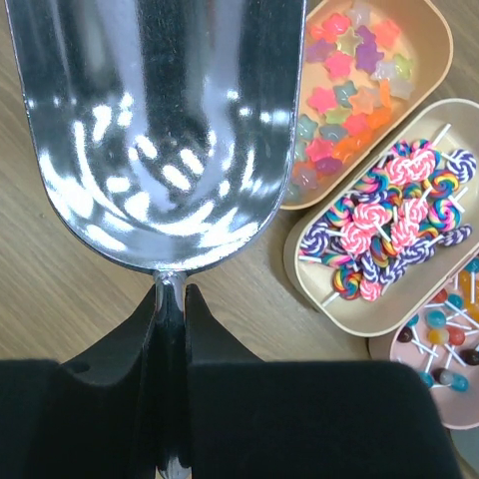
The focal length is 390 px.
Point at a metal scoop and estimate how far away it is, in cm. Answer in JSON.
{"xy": [161, 102], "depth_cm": 8.9}
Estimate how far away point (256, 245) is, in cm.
32.3
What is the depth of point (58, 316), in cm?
31.9
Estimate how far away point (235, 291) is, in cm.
32.4
